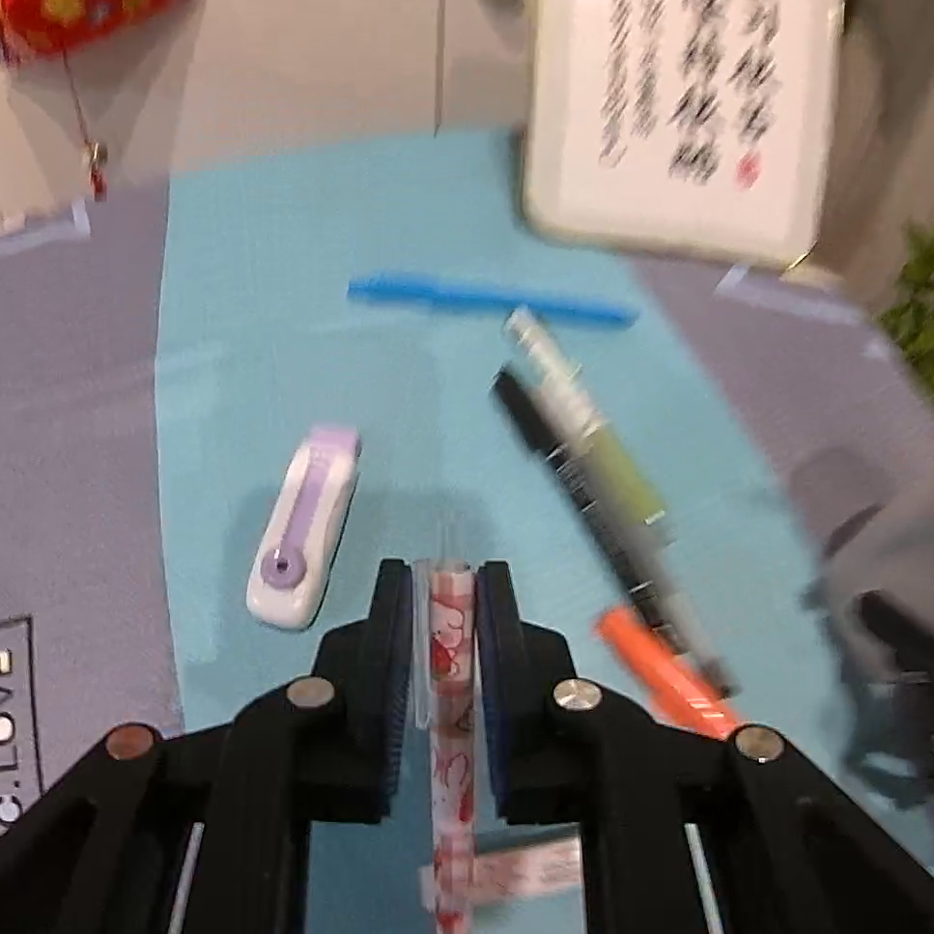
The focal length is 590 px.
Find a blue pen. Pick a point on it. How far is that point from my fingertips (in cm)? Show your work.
Where the fingertips would meet: at (450, 585), depth ≈ 13.1 cm
Blue pen: at (397, 286), depth ≈ 28.2 cm
Ahead = object depth - fingertip depth = 28.2 - 13.1 = 15.1 cm
Right of the fingertips ≈ -2.6 cm
Down from the fingertips ≈ -10.5 cm
Total distance = sqrt(ahead^2 + right^2 + down^2) = sqrt(15.1^2 + (-2.6)^2 + (-10.5)^2) = 18.6 cm
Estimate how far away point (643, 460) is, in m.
0.240
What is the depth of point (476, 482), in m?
0.231
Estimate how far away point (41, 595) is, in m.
0.187
